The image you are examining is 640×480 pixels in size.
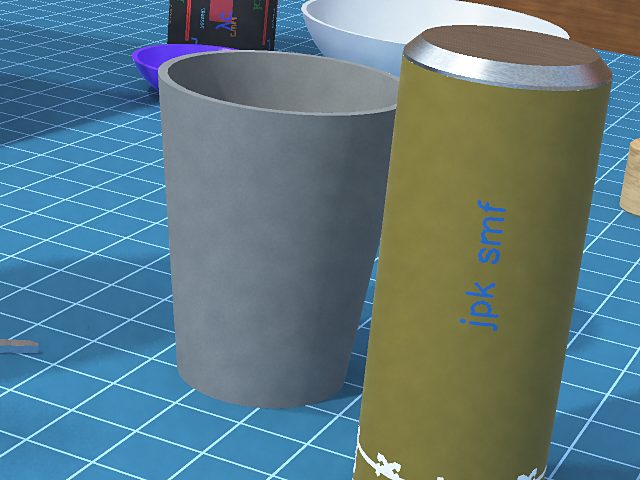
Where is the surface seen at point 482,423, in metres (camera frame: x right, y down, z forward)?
(0.042, 0.047, 0.364)

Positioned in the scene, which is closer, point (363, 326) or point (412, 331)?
point (412, 331)

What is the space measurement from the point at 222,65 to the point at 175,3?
16.63 inches

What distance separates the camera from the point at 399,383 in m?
0.369

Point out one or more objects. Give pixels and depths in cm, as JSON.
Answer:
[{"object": "cup", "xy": [272, 217], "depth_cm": 42.0}]

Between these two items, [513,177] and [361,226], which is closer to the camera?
[513,177]

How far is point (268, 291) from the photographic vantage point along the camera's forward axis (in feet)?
1.415

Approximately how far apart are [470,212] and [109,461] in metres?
0.136

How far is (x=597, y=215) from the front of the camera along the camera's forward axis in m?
0.673

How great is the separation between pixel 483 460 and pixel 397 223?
2.60 inches

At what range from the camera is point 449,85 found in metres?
0.340

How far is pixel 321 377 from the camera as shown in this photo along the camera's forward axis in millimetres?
453

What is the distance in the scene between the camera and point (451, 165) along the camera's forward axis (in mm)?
345

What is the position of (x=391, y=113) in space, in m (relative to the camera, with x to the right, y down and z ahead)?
(0.021, -0.038, 0.421)

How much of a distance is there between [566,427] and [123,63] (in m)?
0.487

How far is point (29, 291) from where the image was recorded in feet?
1.709

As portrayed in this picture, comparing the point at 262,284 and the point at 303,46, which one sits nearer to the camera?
the point at 262,284

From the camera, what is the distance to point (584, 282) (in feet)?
1.921
